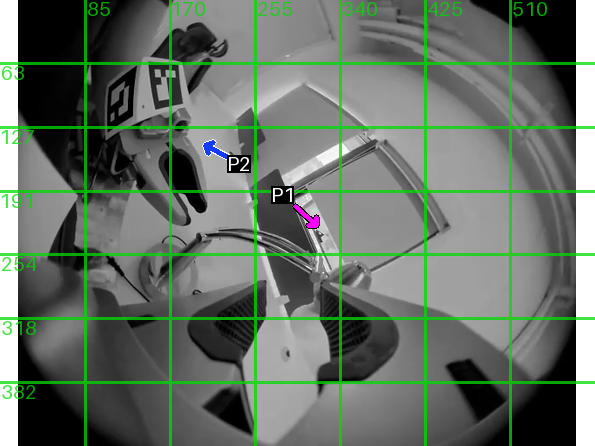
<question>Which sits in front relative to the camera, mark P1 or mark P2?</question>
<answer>mark P2</answer>
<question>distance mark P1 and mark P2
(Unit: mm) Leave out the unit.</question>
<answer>1033</answer>
